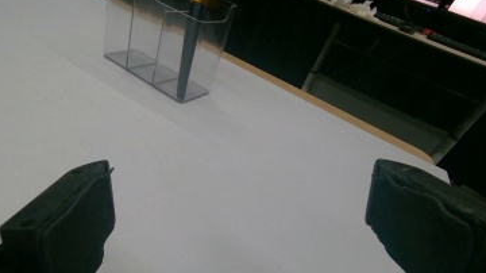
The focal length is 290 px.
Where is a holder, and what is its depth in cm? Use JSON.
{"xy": [165, 41], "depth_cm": 29.2}
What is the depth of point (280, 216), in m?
0.23
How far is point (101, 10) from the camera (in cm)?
49.8
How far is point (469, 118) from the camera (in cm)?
136.9
